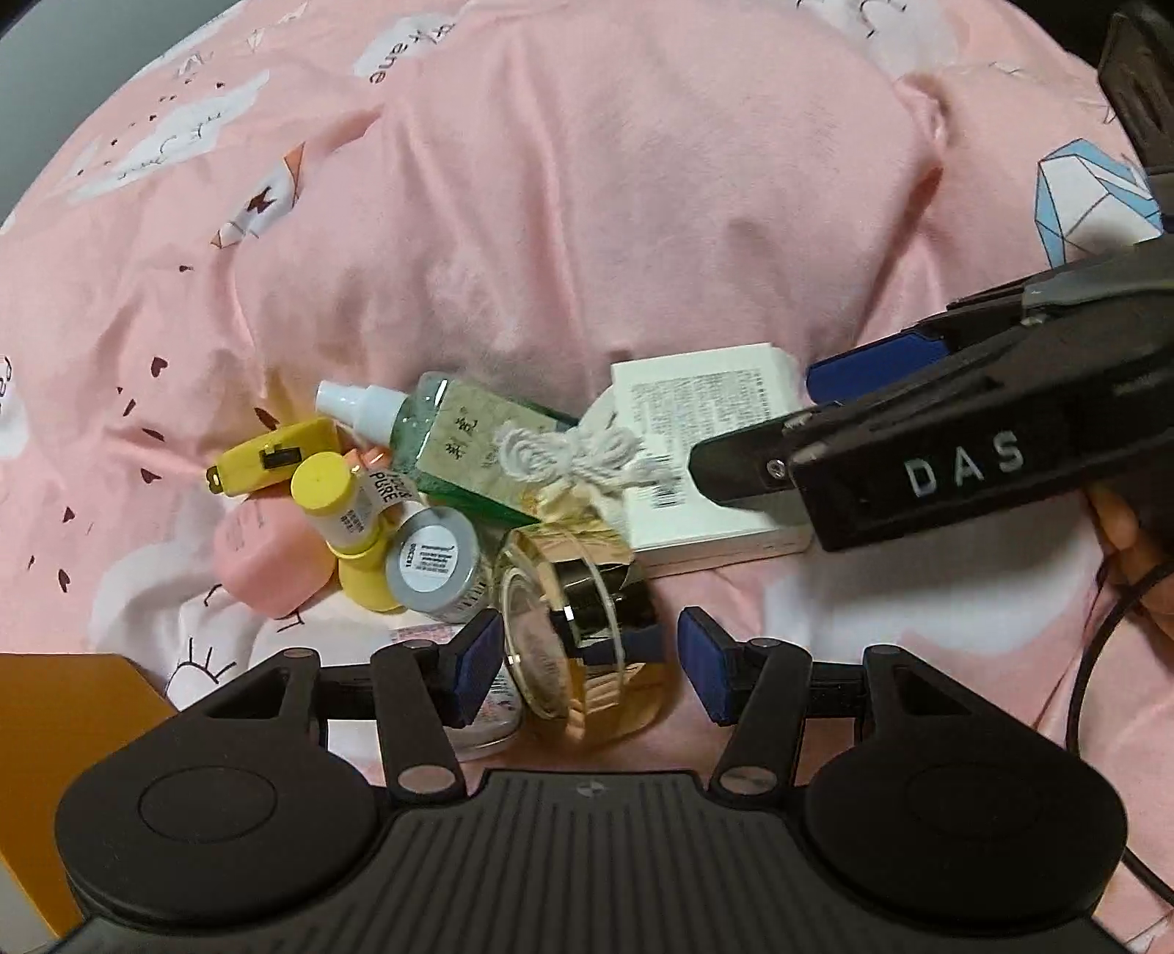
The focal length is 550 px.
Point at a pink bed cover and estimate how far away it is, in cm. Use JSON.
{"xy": [587, 183], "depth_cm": 17.4}
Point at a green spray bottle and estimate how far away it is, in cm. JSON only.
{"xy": [456, 439], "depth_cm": 18.7}
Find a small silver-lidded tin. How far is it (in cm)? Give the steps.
Position in the image: (434, 565)
Opposite edges: (425, 507), (442, 621)
Size in pixels = sqrt((442 - 425)^2 + (621 - 507)^2) = 115 px
True size: about 4.1 cm
Distance from the camera = focal length * true size / size in pixels = 550 * 4.1 / 115 = 19.6 cm
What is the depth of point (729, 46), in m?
0.167
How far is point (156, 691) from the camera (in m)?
0.161
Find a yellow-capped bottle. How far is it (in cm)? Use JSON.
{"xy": [330, 500], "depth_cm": 15.7}
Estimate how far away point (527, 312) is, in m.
0.191
